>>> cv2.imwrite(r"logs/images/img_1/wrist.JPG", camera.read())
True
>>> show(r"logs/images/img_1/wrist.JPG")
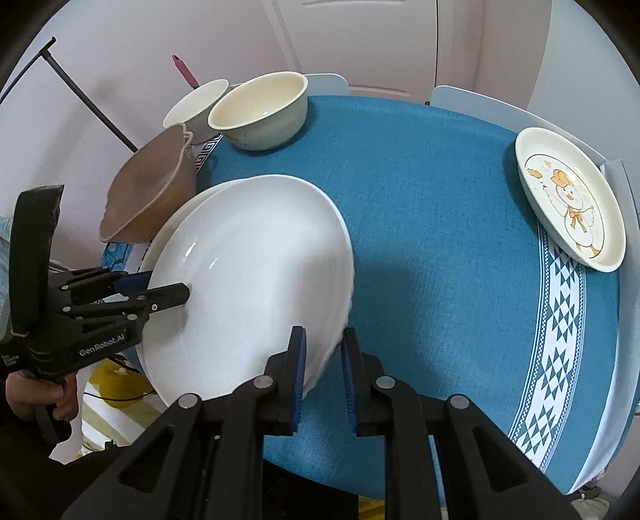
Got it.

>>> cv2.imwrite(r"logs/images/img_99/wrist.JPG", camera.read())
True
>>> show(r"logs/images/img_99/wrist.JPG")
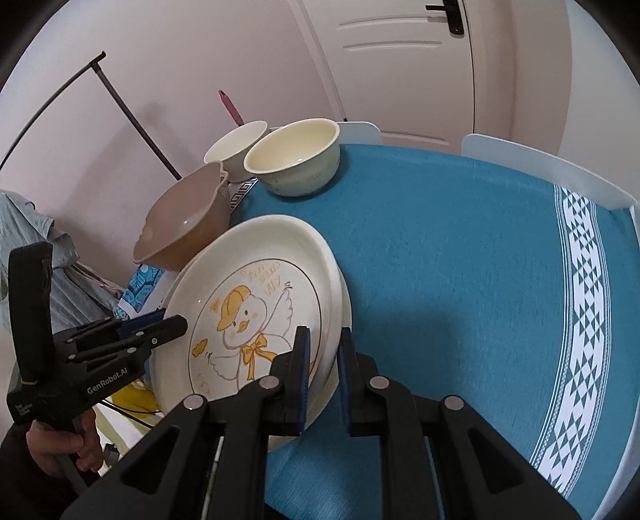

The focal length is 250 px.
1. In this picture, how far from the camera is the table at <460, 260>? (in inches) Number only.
6.6
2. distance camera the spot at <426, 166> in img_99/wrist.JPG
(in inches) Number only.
9.0
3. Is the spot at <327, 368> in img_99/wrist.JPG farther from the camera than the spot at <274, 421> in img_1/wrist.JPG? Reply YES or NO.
YES
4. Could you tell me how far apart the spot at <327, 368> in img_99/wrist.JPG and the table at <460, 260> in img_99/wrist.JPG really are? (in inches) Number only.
5.3
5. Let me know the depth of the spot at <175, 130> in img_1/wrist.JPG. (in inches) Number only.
8.8
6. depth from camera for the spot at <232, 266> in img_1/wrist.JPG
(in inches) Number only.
6.2
